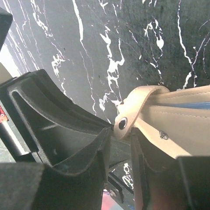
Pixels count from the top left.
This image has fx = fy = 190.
- The unsnapped strap at pixel column 124, row 122 from the spot at pixel column 18, row 56, distance (meters)?
= 0.38
- The spot at pixel column 119, row 71 from the spot at pixel column 2, row 78, distance (meters)?
= 0.10
- The spot at pixel column 0, row 69 from the spot at pixel column 70, row 120, distance (meters)?
= 0.07
- The spot at pixel column 146, row 80 from the spot at pixel column 150, row 166, distance (meters)?
= 0.10
- At what distance from the camera does the unsnapped strap at pixel column 124, row 122 appear (meters)?
= 0.14
